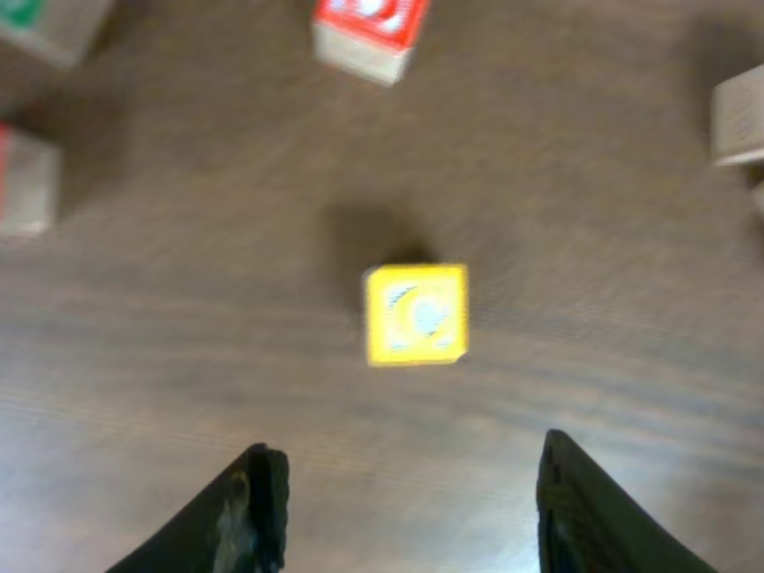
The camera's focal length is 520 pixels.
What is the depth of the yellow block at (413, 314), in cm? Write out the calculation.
Actual span ≈ 3.3 cm
Endpoints: (365, 316), (467, 313)
Span in the image = sqrt((467 - 365)^2 + (316 - 313)^2) = 102 px
Depth = focal length * actual span / span in the image = 520 * 3.3 / 102 = 16.8 cm
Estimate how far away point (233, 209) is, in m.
0.189
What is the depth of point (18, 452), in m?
0.187
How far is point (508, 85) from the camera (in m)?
0.196
